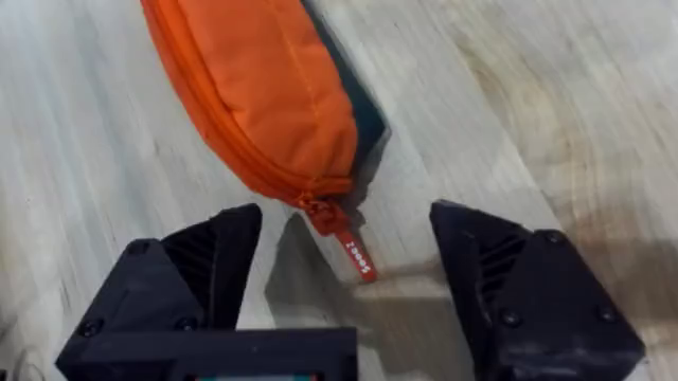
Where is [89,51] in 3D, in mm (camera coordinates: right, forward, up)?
(-206, 313, 109)

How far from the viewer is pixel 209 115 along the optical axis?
15.9 cm

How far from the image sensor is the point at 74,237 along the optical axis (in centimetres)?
30.4

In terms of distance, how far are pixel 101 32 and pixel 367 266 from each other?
28.2 centimetres

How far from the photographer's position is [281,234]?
0.802 feet

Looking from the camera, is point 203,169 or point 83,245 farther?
point 83,245

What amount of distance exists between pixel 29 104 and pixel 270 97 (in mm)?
293

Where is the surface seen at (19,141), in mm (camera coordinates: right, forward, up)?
(-279, 333, 38)

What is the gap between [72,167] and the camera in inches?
12.21

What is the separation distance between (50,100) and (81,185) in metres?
0.084

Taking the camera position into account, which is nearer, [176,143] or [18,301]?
[176,143]

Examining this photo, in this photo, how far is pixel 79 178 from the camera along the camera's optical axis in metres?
0.307

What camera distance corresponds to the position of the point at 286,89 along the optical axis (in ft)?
0.561

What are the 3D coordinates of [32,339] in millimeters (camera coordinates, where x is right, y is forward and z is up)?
(-250, 310, -124)

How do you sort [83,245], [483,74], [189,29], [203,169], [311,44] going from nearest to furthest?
[189,29], [311,44], [483,74], [203,169], [83,245]

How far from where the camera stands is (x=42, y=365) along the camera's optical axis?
305mm

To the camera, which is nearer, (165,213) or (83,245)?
(165,213)

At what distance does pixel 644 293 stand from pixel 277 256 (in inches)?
7.60

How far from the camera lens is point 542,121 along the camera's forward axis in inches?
7.86

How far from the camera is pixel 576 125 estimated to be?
0.194 m

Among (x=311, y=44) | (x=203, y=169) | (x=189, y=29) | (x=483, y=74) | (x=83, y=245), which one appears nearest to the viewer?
(x=189, y=29)

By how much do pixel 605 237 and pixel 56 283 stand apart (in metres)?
0.377

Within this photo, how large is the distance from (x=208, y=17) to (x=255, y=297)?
166 millimetres
